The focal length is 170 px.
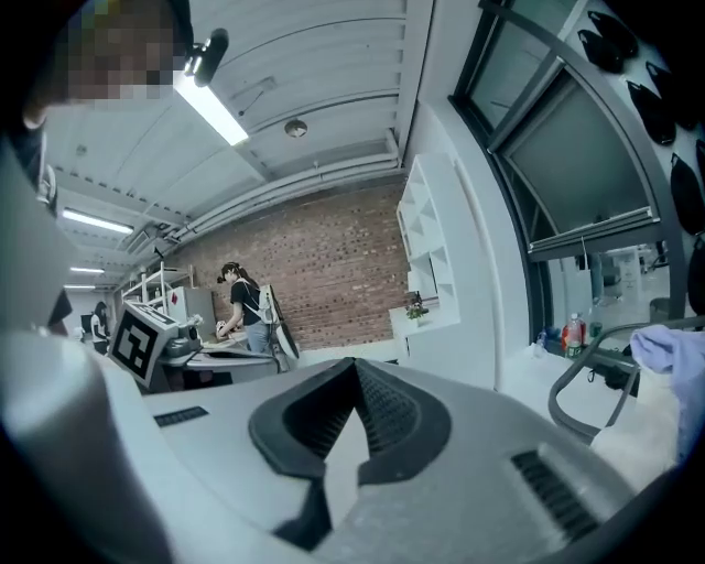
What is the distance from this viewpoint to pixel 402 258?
205.5cm

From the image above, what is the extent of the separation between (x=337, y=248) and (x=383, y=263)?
2.071 ft

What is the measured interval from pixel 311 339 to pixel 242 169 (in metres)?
2.526

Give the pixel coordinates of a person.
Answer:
[240,304]

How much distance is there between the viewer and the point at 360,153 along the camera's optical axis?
203.5cm

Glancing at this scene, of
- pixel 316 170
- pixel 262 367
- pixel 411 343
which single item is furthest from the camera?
pixel 316 170

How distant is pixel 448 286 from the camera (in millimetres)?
1159

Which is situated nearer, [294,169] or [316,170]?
[316,170]

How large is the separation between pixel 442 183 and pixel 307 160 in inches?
74.20

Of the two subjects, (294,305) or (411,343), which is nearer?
(411,343)

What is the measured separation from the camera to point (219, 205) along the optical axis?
7.640 feet

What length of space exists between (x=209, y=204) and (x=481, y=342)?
155.02 inches

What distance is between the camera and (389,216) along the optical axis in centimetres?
209.9

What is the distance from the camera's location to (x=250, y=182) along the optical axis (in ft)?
6.843

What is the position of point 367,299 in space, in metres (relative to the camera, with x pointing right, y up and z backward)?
(0.173, -0.290, -2.077)

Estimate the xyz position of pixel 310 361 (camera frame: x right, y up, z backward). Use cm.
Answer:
(-59.7, -117.6, -209.2)

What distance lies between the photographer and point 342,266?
2130 millimetres

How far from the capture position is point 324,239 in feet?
7.125
